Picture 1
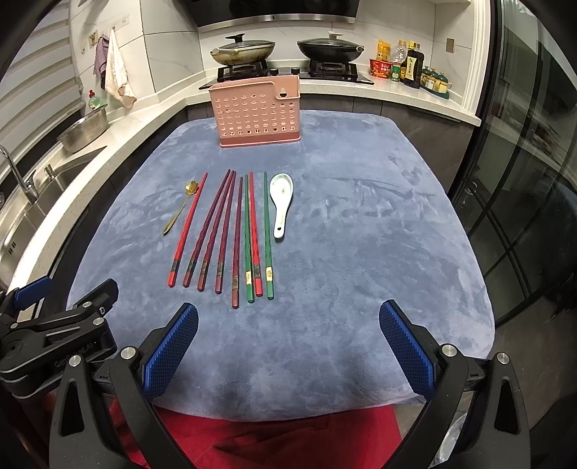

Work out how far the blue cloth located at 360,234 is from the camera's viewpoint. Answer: Looks like 11.7 inches.
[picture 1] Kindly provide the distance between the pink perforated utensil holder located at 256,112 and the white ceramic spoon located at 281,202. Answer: I'd say 8.9 inches.
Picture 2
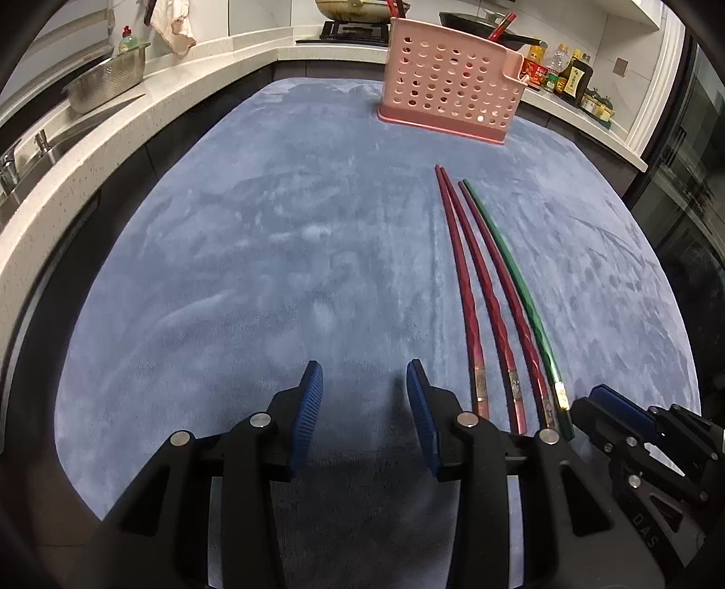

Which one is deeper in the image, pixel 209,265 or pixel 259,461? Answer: Pixel 209,265, it's more distant.
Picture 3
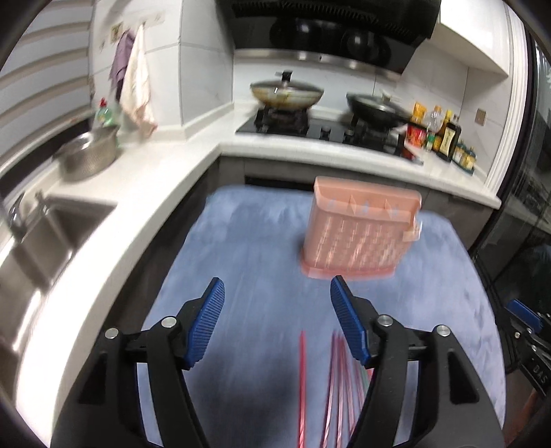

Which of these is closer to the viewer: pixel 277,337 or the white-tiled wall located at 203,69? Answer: That's pixel 277,337.
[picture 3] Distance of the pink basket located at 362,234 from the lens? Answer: Approximately 11.1 inches.
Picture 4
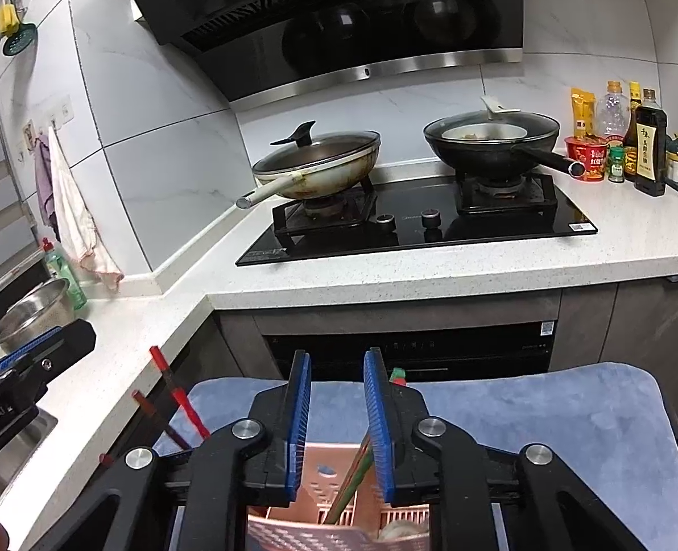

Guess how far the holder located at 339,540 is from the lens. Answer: It's about 7.8 inches away.
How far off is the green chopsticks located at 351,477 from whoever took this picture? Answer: Estimated at 8.6 inches.
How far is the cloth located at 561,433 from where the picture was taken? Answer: Its depth is about 12.3 inches.
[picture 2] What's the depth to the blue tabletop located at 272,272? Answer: The blue tabletop located at 272,272 sits about 6.7 inches away.
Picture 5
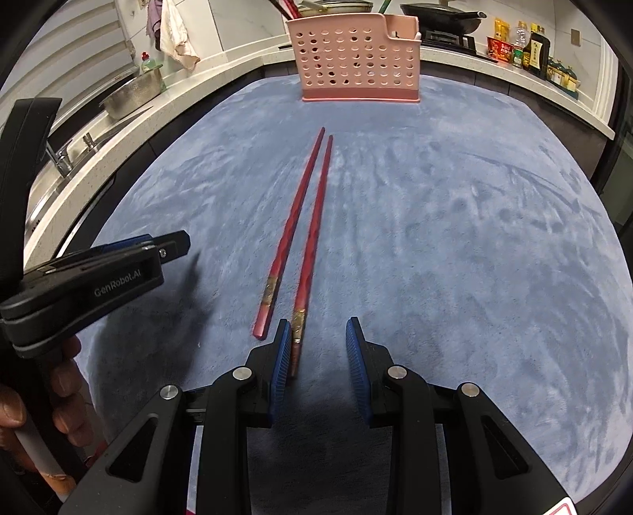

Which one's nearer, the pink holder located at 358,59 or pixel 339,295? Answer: Pixel 339,295, I think.
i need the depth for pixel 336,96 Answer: Estimated at 12.2 inches.
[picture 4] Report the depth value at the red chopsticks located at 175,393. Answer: Estimated at 9.7 inches.
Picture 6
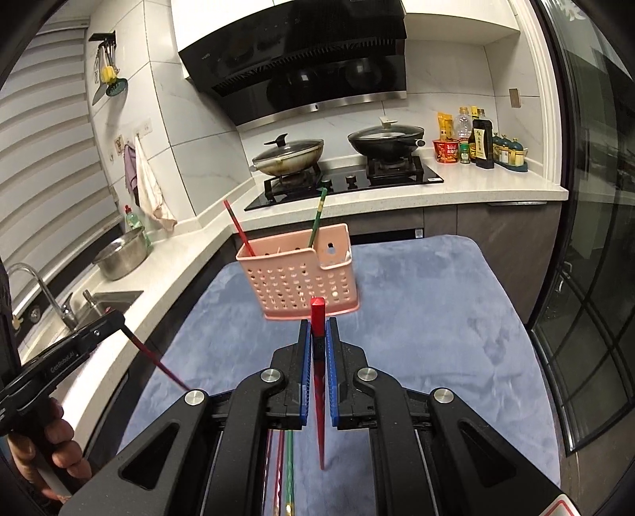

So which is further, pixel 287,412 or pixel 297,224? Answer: Pixel 297,224 sits farther back.
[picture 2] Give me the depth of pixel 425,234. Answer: The depth is 7.9 inches.
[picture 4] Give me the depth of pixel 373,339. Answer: It's 26.4 inches away.
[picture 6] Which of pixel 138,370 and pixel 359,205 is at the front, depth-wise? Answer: Pixel 138,370 is closer.
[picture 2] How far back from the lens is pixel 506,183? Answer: Roughly 10.3 inches from the viewpoint.
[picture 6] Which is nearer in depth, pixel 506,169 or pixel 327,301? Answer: Pixel 327,301 is nearer the lens.
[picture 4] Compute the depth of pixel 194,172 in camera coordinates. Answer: Approximately 34.5 inches.
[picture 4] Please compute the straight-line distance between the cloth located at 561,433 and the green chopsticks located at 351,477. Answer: I get 10.4 inches.
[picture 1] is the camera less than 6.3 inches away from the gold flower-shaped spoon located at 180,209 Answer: No
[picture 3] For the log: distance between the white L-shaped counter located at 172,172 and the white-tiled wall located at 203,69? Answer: I get 20.1 inches.
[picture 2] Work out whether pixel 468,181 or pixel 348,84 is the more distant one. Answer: Probably pixel 348,84.
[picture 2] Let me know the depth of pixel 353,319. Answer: It's 6.2 inches away.
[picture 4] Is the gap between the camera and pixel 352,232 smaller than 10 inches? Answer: No
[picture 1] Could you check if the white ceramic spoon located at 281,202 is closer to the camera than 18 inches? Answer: Yes
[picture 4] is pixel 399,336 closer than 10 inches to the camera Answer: No
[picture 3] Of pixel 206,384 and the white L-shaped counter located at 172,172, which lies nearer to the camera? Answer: Going with pixel 206,384.
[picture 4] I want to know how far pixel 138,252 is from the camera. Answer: It's 27.4 inches away.
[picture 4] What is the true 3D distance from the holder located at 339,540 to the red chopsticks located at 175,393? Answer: Around 6.6 inches.
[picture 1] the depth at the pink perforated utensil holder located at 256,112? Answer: Roughly 15.8 inches from the viewpoint.
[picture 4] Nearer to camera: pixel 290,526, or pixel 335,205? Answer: Pixel 290,526 sits closer.
